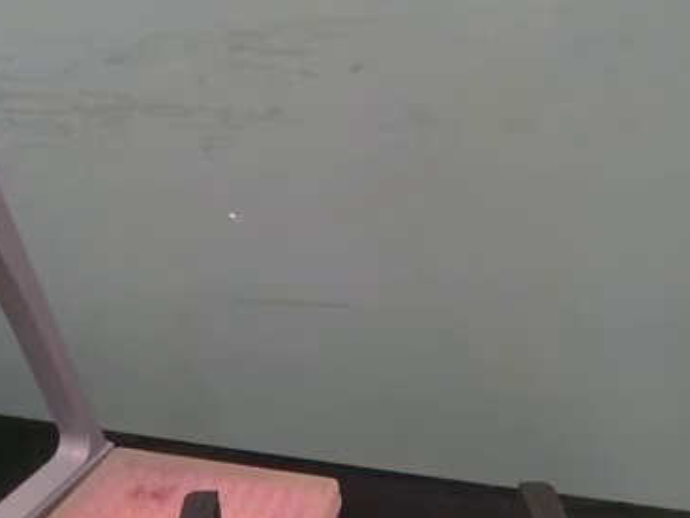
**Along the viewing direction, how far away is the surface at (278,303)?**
28.5 inches

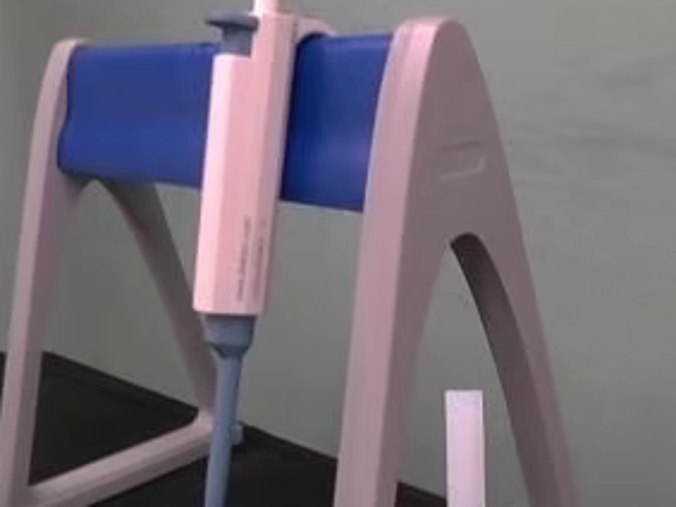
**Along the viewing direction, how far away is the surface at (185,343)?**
25.1 inches

